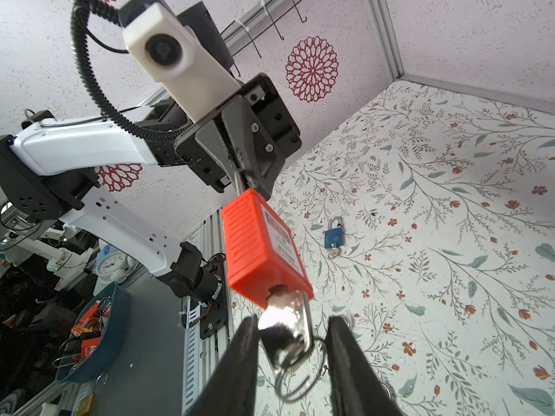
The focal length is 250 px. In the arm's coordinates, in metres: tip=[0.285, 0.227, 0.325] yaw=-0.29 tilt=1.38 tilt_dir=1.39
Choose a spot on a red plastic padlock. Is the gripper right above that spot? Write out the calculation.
Red plastic padlock: at (262, 250)
Where the gripper would land: (291, 330)
Offset right in the picture: about 0.001 m
Offset up in the picture: about 0.020 m
Picture right, in the arm's axes = (cos(yaw), sin(yaw)) = (cos(-0.29), sin(-0.29)) = (0.958, -0.286)
Picture up, in the arm's axes = (-sin(yaw), cos(yaw)) = (0.286, 0.958)
Move = offset right * picture right + offset up * picture up = 0.001 * (0.958, -0.286) + 0.020 * (0.286, 0.958) = (0.007, 0.019) m
Goal = tip + move = (0.285, 0.227) + (0.007, 0.019) = (0.292, 0.246) m
Length of the move = sqrt(0.007^2 + 0.019^2) = 0.02025 m
Lined up (within 0.02 m)? 0.02025 >= 0.02, so no
